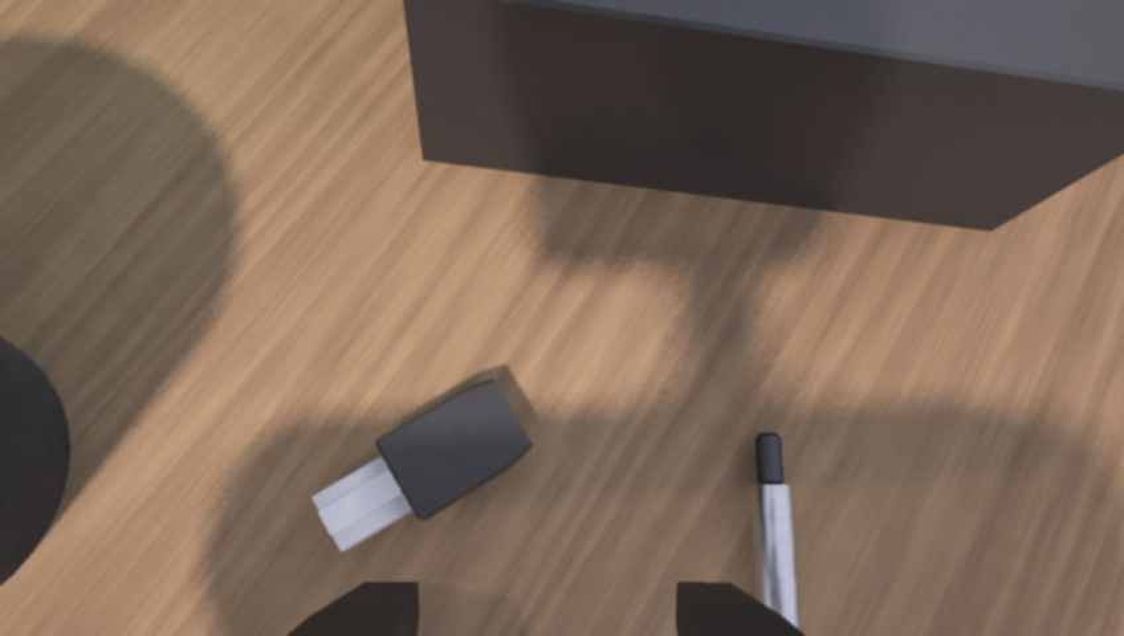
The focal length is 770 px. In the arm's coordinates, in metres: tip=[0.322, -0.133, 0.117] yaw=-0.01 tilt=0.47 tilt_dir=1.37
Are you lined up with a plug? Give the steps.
Plug: at (427, 464)
Going straight down, the gripper lands at: (526, 583)
Offset right in the image ~ -0.020 m
Offset up in the image ~ 0.022 m
Image right, in the arm's axes = (cos(yaw), sin(yaw)) = (cos(-0.01), sin(-0.01)) = (1.000, -0.010)
Image up, in the arm's axes = (-sin(yaw), cos(yaw)) = (0.010, 1.000)
Move = offset right * image right + offset up * image up = -0.020 * (1.000, -0.010) + 0.022 * (0.010, 1.000) = (-0.020, 0.022) m
Goal = tip + move = (0.322, -0.133) + (-0.020, 0.022) = (0.302, -0.111) m
Length of the move = sqrt((-0.020)**2 + 0.022**2) = 0.030 m
Lined up (within 0.02 m)? 0.030 >= 0.02, so no
